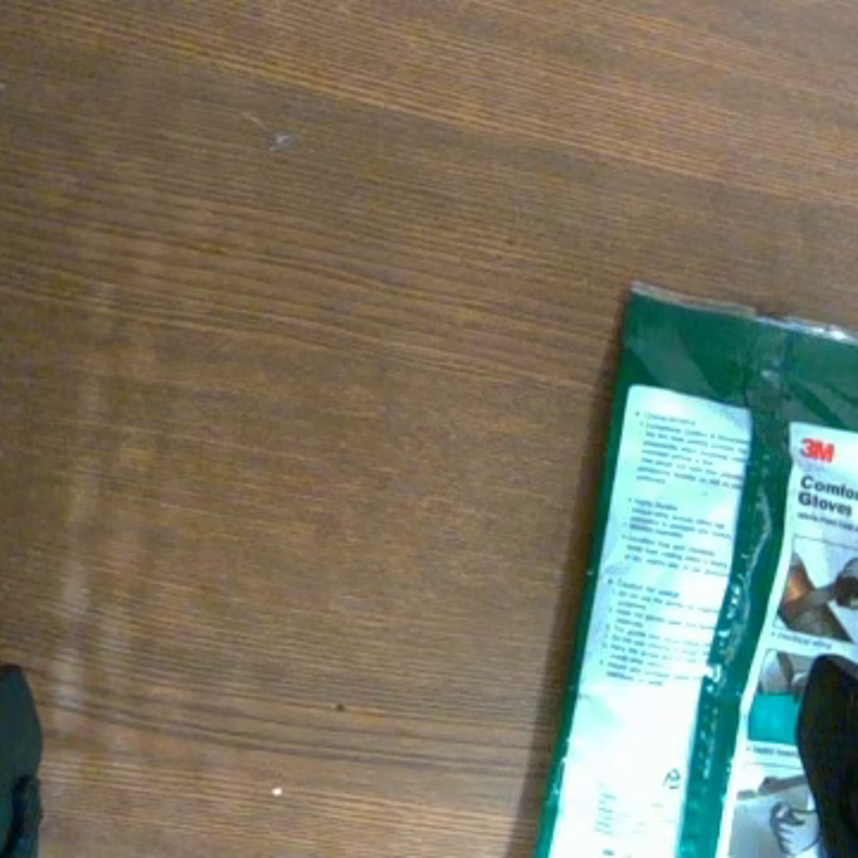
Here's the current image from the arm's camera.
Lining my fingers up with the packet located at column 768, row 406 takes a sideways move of 14.6 cm to the right.
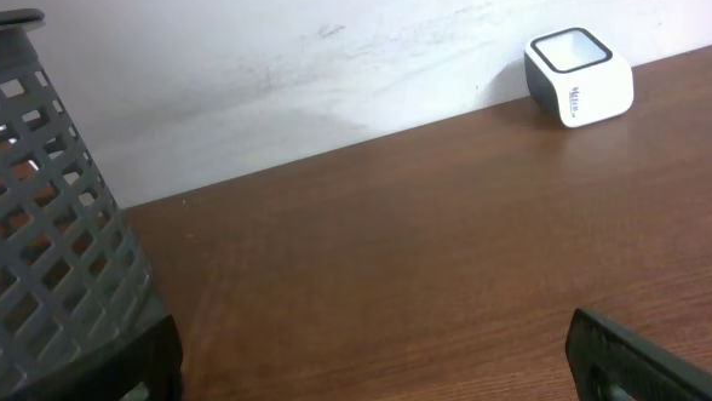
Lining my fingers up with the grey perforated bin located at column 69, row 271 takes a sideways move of 23.3 cm to the left.
